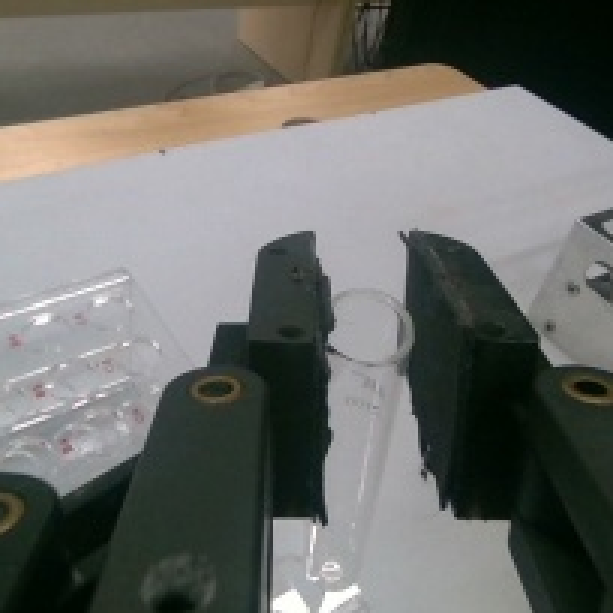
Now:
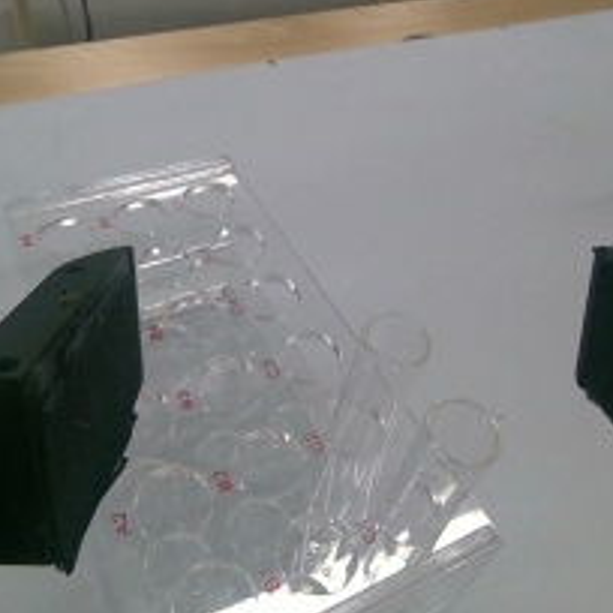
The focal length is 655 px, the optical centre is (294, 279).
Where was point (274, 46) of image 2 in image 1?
[165, 132]
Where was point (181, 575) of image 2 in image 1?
out of view
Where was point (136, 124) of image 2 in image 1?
[34, 219]
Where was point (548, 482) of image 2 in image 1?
[419, 538]
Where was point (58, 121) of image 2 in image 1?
out of view
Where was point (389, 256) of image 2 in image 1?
hidden
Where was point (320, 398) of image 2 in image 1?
hidden
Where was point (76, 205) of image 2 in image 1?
out of view
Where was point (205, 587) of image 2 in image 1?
out of view
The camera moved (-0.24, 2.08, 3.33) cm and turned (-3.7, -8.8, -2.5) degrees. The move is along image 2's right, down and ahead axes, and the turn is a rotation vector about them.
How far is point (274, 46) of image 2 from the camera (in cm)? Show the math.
Match in image 1: (165, 132)
Lens distortion: small
With the camera's turn undone = (165, 132) rotated by (3.7, 8.8, 2.5) degrees = (273, 86)
Shift in y = 86 - 46 = 40 px
Pixels from centre = 86 - 279 = -193 px
Depth = (focal length * move down - pixels from centre * move ahead) / shift = (655 * 2.08 - (-193) * 3.33) / 40 = (1362.4 - (-642.69)) / 40 = 2005.09 / 40 = 50.1 cm
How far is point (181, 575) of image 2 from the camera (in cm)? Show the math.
Match in image 1: out of view, so can't triangulate
Estimated depth ≈ 13.7 cm
